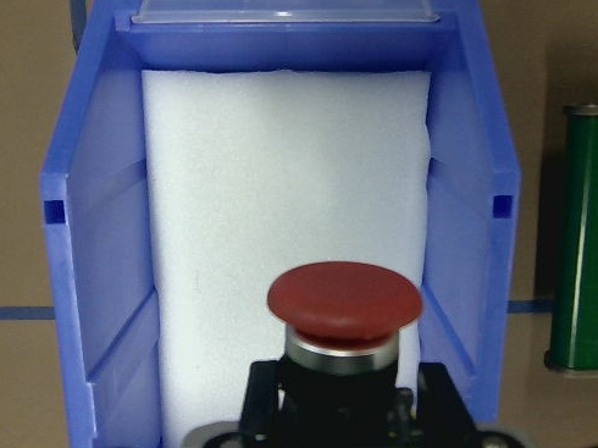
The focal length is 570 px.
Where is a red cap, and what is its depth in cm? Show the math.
Position in the image: (337, 299)
Edge pixels: (270, 289), (418, 315)
Span in the image = √((418 − 270)² + (315 − 289)²) = 150 px
Real span ≈ 3.5 cm
Distance = focal length × real span ÷ span in the image = 570 × 3.5 ÷ 150 = 13.3 cm
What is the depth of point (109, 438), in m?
0.287
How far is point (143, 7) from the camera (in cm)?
29.6
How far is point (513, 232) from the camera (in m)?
0.245
